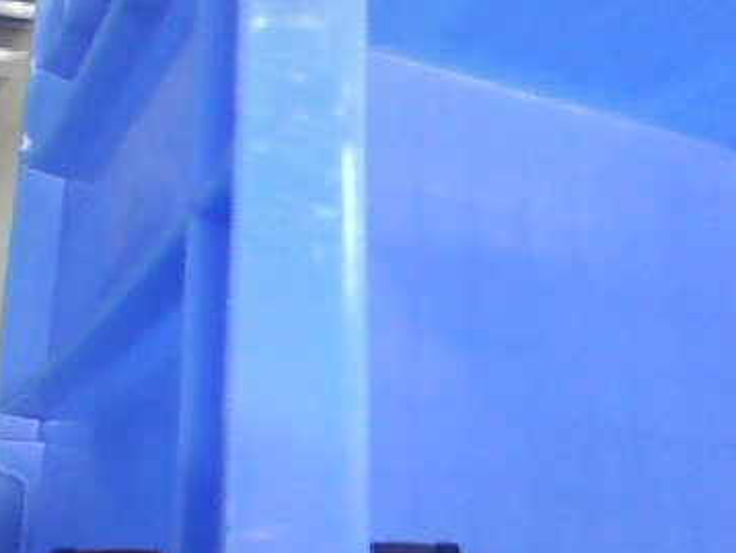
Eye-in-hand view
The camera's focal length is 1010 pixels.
Input: What distance separates the spot at pixel (381, 393) from the camera?
[a] 15.6 cm
[b] 7.6 cm
[c] 3.7 cm
[d] 32.0 cm
Output: d
Input: How far from the camera would you say the spot at pixel (290, 445) is?
[a] 81.3 cm
[b] 20.6 cm
[c] 40.9 cm
[d] 10.4 cm
Output: d
Input: For this image, determine the depth of the spot at pixel (560, 504).
[a] 104.4 cm
[b] 58.5 cm
[c] 18.4 cm
[d] 32.8 cm
Output: d
Input: Could you check which is nearer to the camera, the spot at pixel (33, 251) or the spot at pixel (221, 286)?
[a] the spot at pixel (33, 251)
[b] the spot at pixel (221, 286)
Output: b
